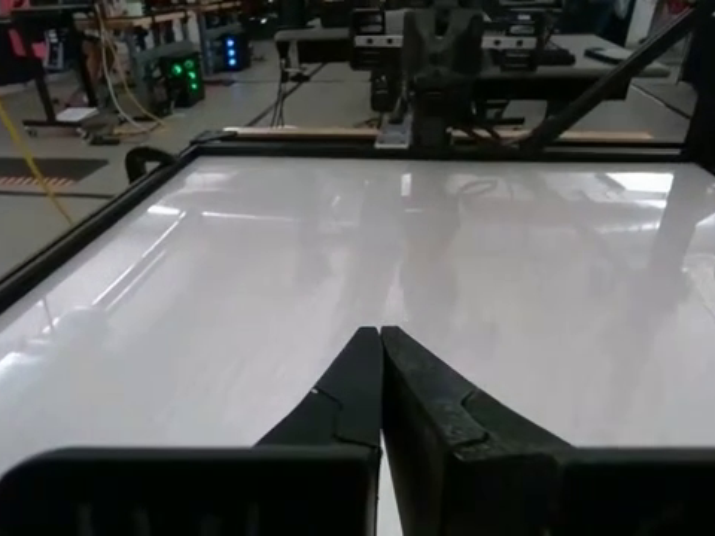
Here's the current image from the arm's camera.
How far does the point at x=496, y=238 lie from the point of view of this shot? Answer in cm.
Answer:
Looks like 49.4 cm.
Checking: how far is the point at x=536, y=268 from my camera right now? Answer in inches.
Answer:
About 17.5 in.
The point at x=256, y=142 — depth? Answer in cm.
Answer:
77.7 cm from the camera.
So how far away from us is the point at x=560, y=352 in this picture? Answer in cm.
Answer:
I'd estimate 34.6 cm.
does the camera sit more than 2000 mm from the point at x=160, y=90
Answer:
yes
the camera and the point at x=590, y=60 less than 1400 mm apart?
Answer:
yes
